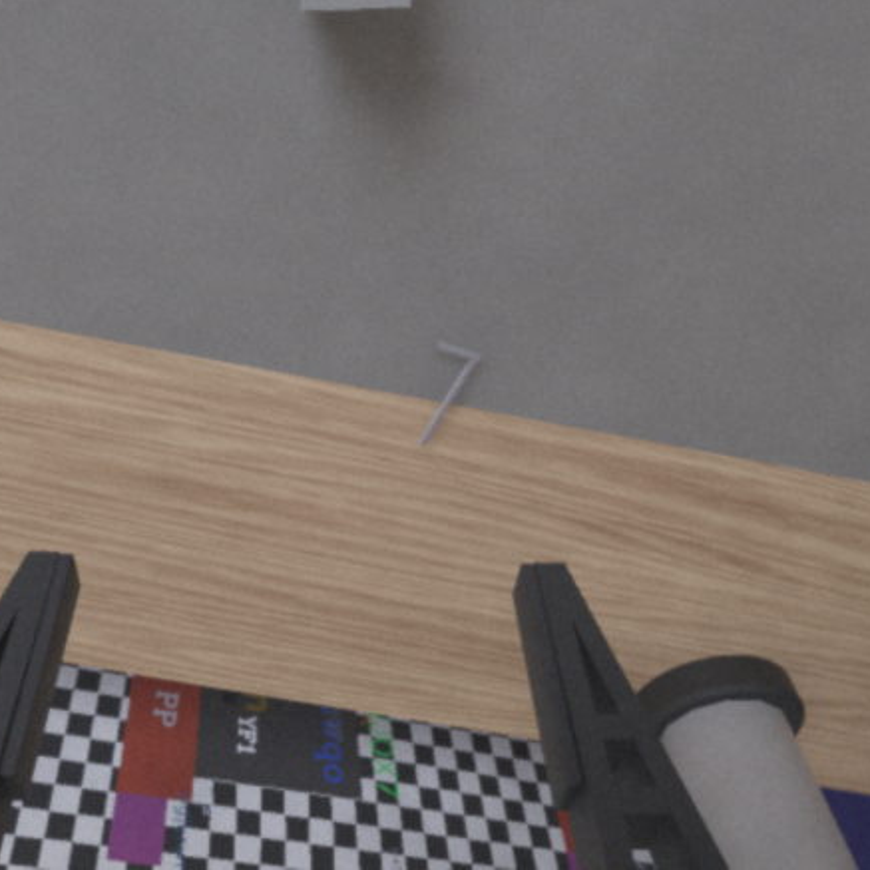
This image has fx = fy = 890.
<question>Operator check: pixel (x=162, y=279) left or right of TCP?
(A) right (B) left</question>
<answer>(B)</answer>
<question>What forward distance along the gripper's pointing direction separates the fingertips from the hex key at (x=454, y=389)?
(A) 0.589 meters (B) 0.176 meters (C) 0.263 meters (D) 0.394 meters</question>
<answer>(B)</answer>
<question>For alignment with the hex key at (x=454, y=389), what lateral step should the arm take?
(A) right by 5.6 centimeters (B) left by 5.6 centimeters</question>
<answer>(A)</answer>
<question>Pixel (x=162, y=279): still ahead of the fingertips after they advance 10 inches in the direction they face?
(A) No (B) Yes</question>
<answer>(A)</answer>
